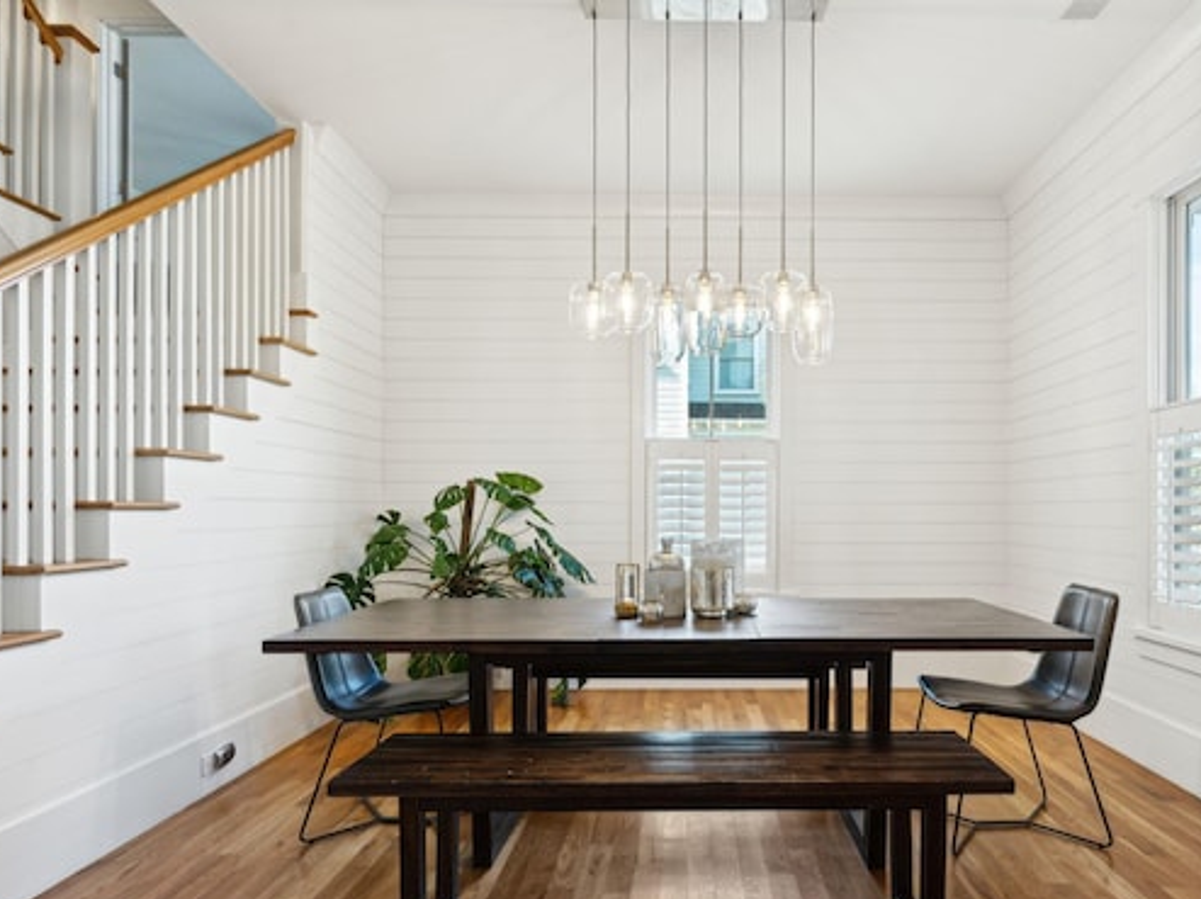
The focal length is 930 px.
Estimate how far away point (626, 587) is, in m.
3.10
